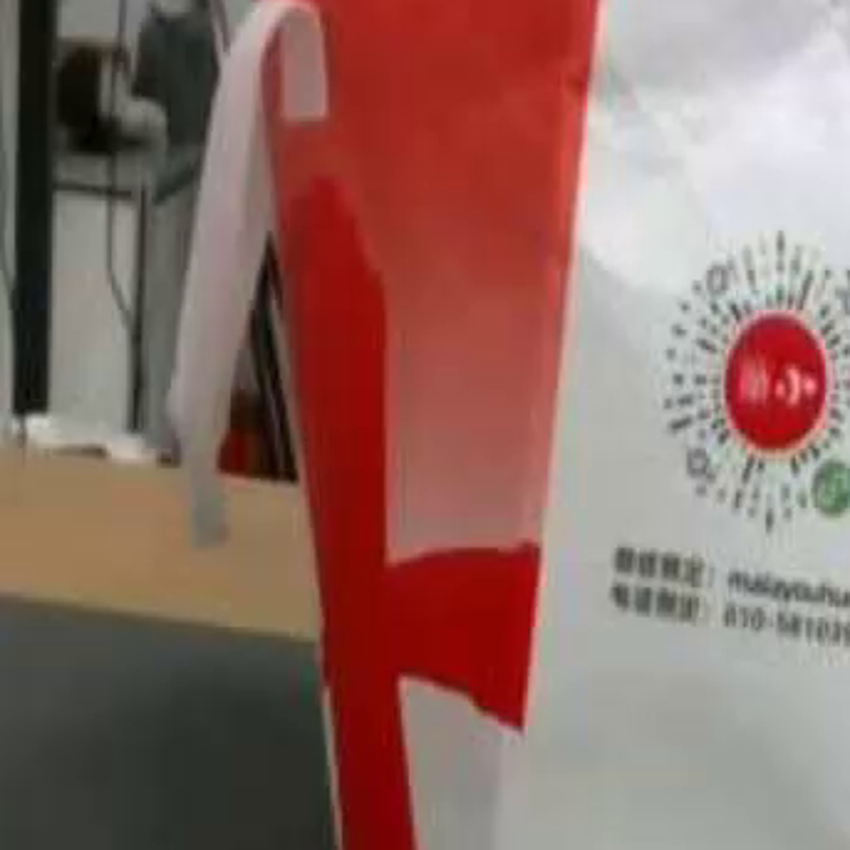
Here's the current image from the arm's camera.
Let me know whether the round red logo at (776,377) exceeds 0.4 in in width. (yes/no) Yes
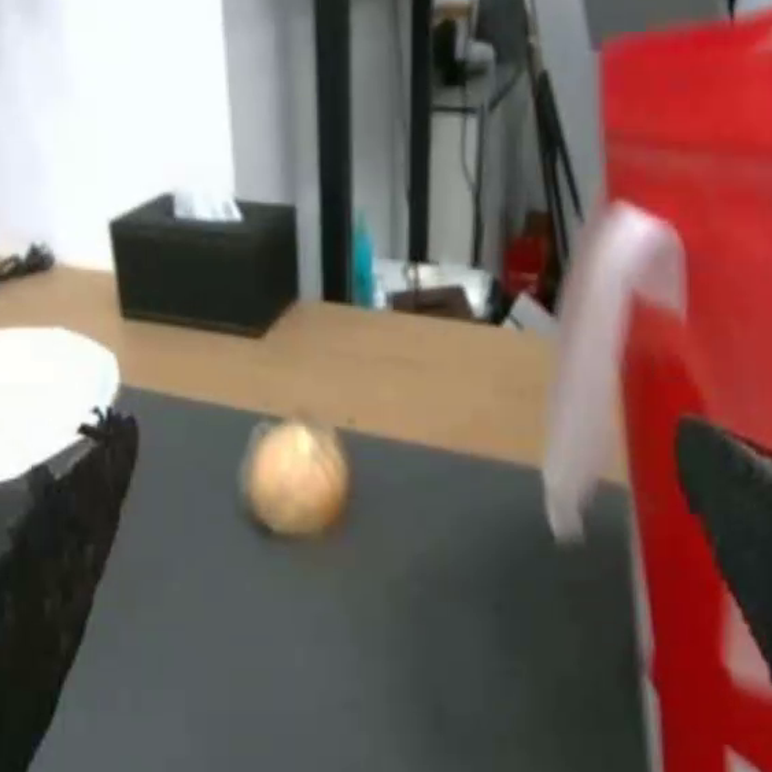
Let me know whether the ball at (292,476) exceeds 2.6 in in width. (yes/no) Yes
